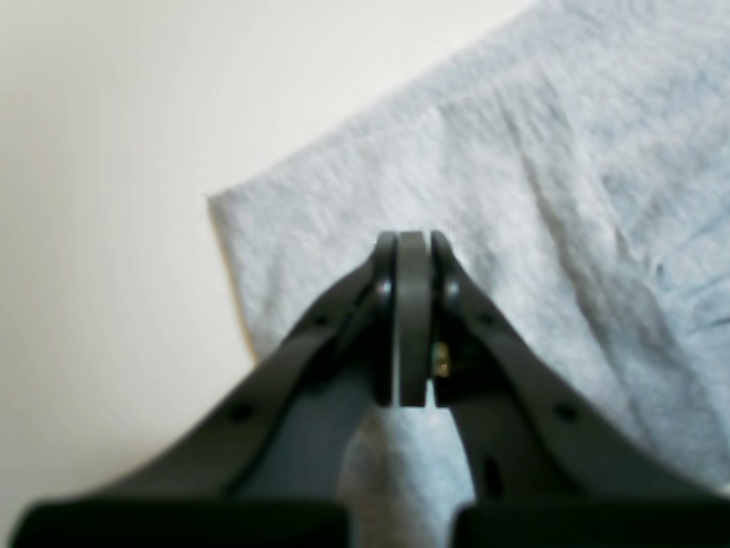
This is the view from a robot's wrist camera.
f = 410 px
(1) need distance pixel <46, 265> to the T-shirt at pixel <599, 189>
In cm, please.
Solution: Around 27.2 centimetres.
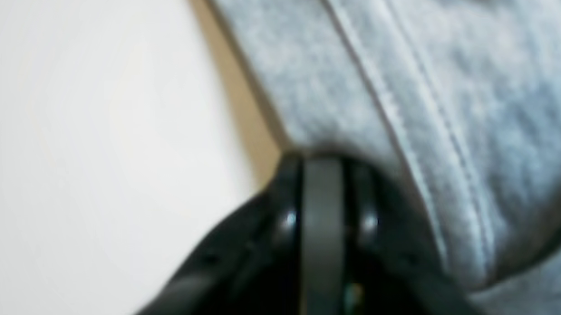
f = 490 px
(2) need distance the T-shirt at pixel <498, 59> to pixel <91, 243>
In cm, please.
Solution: Around 10.1 centimetres.
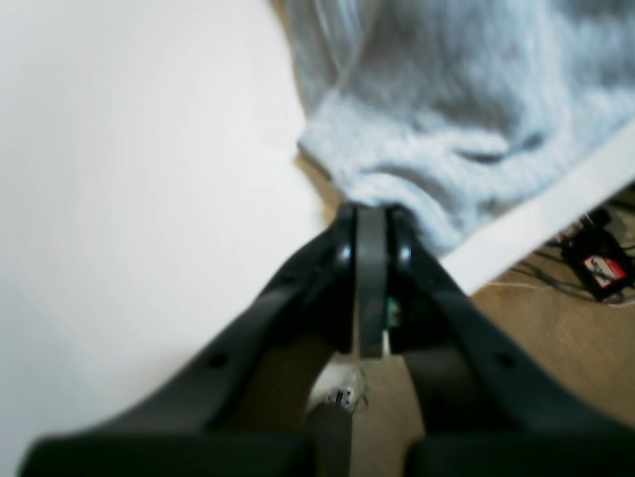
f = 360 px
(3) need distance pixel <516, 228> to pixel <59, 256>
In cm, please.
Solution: Around 16.2 centimetres.
